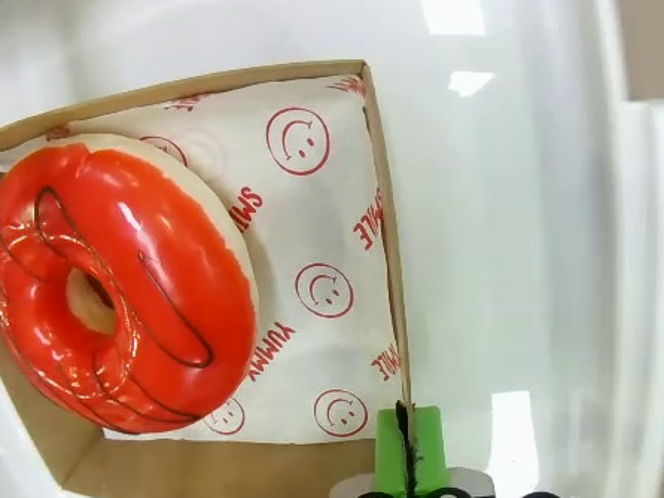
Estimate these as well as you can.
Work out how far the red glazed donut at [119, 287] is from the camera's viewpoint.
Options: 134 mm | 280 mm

134 mm

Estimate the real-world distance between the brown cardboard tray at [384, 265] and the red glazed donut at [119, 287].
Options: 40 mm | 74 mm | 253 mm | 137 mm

74 mm

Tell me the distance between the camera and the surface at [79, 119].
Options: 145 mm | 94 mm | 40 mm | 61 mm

145 mm

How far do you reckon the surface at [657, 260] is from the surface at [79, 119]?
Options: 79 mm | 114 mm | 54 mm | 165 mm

165 mm

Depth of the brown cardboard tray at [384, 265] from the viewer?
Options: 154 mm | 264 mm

154 mm

